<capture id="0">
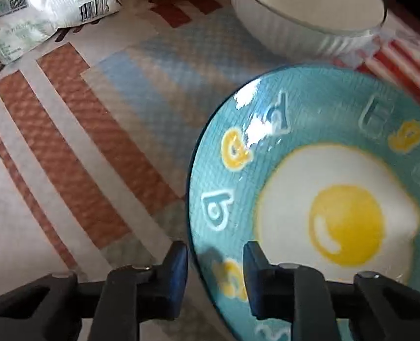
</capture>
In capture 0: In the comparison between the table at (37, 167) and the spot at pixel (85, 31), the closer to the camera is the table at (37, 167).
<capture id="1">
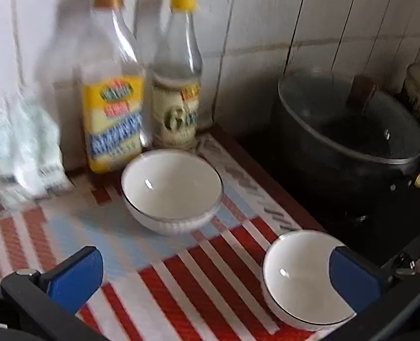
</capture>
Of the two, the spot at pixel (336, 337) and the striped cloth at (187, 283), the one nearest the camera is the spot at pixel (336, 337).
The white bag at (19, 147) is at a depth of 40.8 cm.
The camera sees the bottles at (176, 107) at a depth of 47.3 cm.
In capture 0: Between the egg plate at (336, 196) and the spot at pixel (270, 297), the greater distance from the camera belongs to the egg plate at (336, 196).
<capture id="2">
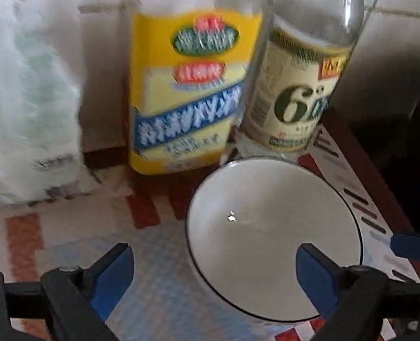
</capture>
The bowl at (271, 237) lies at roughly 26.3 cm from the camera.
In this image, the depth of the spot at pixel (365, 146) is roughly 47.2 cm.
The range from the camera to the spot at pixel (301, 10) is 22.1 cm.
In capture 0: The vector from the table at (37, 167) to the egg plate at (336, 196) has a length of 18.2 cm.
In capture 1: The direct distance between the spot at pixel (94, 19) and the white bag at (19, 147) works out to 18.1 cm.
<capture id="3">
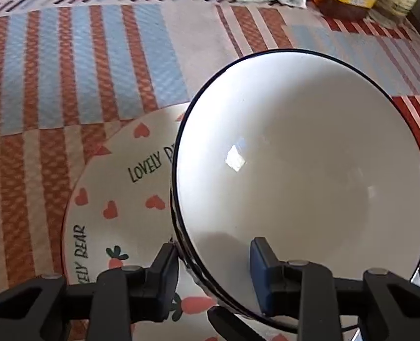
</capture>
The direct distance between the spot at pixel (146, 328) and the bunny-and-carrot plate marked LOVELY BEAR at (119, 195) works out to 8.5 cm.
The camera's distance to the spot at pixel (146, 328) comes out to 19.5 cm.
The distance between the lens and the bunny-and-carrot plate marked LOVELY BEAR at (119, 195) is 22.9 cm.
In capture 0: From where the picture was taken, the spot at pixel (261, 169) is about 21.3 cm away.
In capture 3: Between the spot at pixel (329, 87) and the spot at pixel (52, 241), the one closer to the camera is the spot at pixel (329, 87).
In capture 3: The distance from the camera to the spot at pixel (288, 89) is 16.3 cm.
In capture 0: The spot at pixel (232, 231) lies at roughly 18.8 cm from the camera.
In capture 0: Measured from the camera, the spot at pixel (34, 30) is 21.7 cm away.
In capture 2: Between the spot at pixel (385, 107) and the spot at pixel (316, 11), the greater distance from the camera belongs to the spot at pixel (385, 107).
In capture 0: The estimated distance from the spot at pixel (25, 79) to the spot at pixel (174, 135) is 11.5 cm.
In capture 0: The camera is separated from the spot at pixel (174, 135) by 22.4 cm.
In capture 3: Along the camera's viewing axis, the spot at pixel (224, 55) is 35.8 cm out.
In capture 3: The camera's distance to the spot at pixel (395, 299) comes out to 8.3 cm.
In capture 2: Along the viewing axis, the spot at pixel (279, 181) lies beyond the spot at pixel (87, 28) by 3.9 cm.
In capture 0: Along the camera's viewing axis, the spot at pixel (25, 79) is 22.6 cm out.
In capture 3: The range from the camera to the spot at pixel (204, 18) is 38.0 cm.
